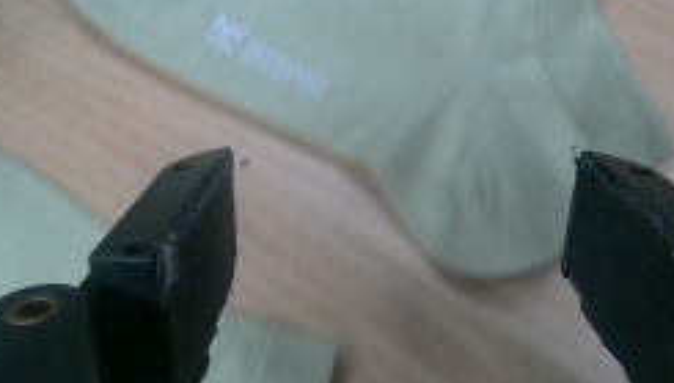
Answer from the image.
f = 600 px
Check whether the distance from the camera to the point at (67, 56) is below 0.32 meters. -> yep
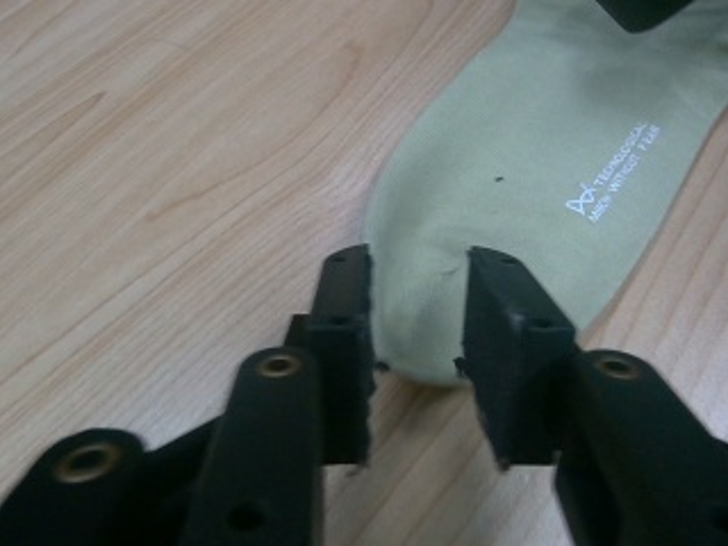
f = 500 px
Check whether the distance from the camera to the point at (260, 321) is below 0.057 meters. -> nope
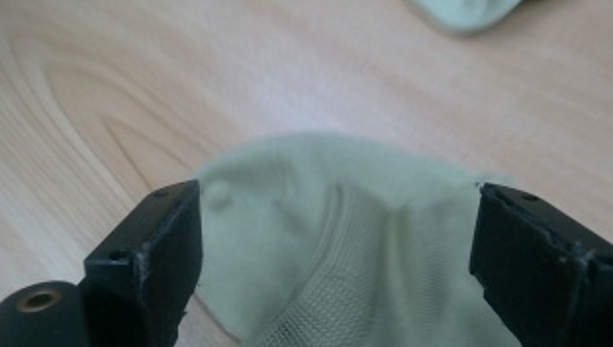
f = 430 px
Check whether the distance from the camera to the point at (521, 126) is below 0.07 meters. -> nope
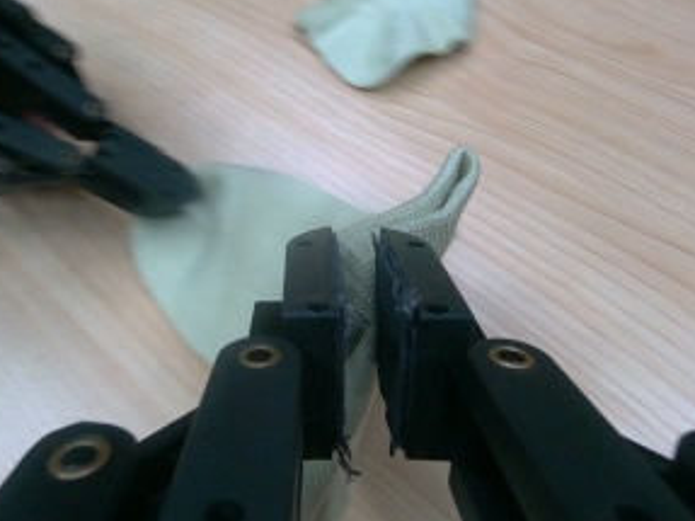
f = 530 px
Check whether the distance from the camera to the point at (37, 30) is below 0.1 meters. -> nope
